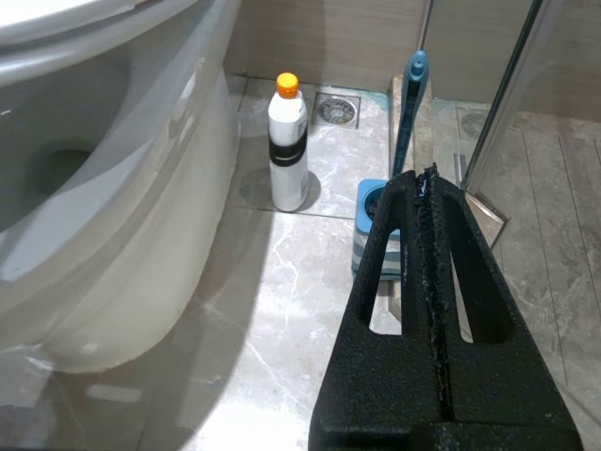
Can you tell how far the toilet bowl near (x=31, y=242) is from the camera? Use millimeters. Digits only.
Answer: 426
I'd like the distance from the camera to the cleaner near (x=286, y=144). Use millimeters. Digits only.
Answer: 784
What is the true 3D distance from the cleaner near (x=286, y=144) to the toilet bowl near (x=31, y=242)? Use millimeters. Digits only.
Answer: 430
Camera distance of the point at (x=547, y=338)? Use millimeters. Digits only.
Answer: 734
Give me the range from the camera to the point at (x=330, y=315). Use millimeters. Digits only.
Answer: 808
